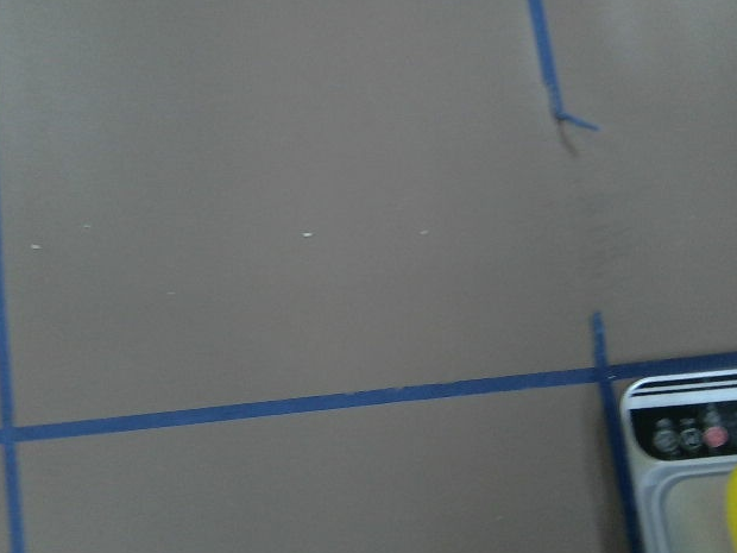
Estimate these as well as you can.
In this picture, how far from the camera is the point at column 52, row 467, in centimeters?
37.0 centimeters
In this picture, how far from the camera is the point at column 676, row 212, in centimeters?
36.7 centimeters
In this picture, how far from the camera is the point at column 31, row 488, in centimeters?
37.0 centimeters
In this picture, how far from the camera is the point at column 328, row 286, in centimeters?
37.4 centimeters
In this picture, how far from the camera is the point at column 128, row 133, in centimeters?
39.2 centimeters
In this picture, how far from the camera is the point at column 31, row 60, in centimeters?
40.2 centimeters
